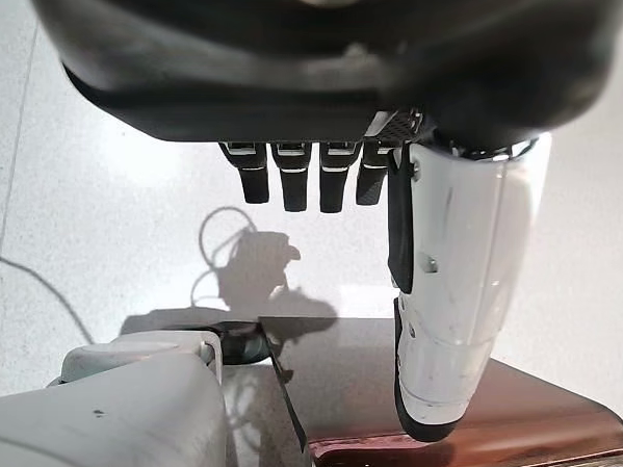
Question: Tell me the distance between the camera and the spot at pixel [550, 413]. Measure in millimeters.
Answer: 257 millimetres

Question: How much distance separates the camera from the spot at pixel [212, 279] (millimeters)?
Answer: 568 millimetres

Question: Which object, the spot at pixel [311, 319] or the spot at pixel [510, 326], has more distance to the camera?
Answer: the spot at pixel [510, 326]

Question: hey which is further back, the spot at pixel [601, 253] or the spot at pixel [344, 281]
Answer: the spot at pixel [601, 253]

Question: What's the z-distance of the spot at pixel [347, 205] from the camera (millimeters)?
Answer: 660 millimetres

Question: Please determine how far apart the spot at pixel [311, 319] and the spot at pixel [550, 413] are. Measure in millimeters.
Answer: 361 millimetres

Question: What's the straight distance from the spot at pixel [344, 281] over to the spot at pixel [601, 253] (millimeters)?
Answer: 638 millimetres

